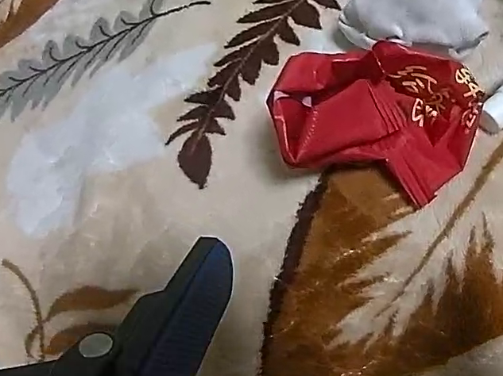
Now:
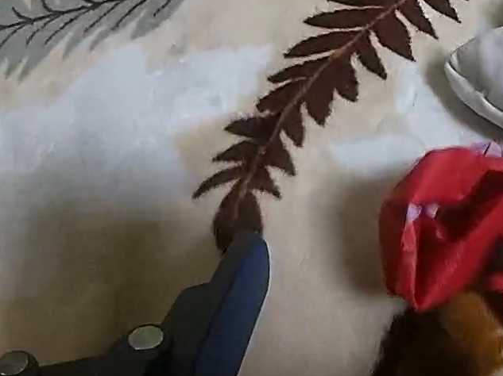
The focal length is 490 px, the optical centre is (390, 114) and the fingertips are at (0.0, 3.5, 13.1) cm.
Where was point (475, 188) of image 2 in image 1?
[330, 79]
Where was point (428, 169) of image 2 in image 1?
[289, 70]
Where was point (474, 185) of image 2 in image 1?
[328, 76]
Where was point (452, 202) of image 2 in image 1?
[315, 92]
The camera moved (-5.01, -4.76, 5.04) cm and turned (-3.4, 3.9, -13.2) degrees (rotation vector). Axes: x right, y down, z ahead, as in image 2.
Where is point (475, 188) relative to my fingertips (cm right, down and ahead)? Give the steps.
Match in image 1: (330, 79)
Lens distortion: small
Without the rotation = (330, 79) rotated by (3.4, -3.9, 13.2) degrees = (309, 32)
Disparity in x = 309 - 475 = -166 px
Pixels from centre = 309 - 390 = -81 px
Depth = (focal length · move right - pixels from centre · move ahead) / disparity = (490 · (-5.01) - (-81) · 5.04) / (-166) = (-2454.9 - (-408.24)) / (-166) = -2046.66 / (-166) = 12.3 cm
Right of the camera = (x - centre x) · depth / focal length = (475 - 390) · 12.3 / 490 = 2.1 cm
Down from the camera = (y - centre y) · depth / focal length = (188 - 114) · 12.3 / 490 = 1.9 cm
From the fingertips = (right, down, depth) - fingertips = (2.1, 1.9, 12.3) - (0.0, 3.5, 13.1) = (2.1, -1.6, -0.8) cm
If I closed now, would that point be between the fingertips? maybe
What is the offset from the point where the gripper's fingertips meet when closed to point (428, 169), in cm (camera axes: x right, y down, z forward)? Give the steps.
Match in image 1: (289, 70)
Lens distortion: small
Without the rotation = (289, 70) rotated by (3.4, -3.9, 13.2) degrees = (269, 13)
Disparity in x = 269 - 428 = -159 px
Pixels from centre = 269 - 390 = -121 px
Depth = (focal length · move right - pixels from centre · move ahead) / disparity = (490 · (-5.01) - (-121) · 5.04) / (-159) = (-2454.9 - (-609.84)) / (-159) = -1845.06 / (-159) = 11.6 cm
Right of the camera = (x - centre x) · depth / focal length = (428 - 390) · 11.6 / 490 = 0.9 cm
Down from the camera = (y - centre y) · depth / focal length = (169 - 114) · 11.6 / 490 = 1.3 cm
From the fingertips = (right, down, depth) - fingertips = (0.9, 1.3, 11.6) - (0.0, 3.5, 13.1) = (0.9, -2.2, -1.5) cm
If I closed now, would that point be between the fingertips? no
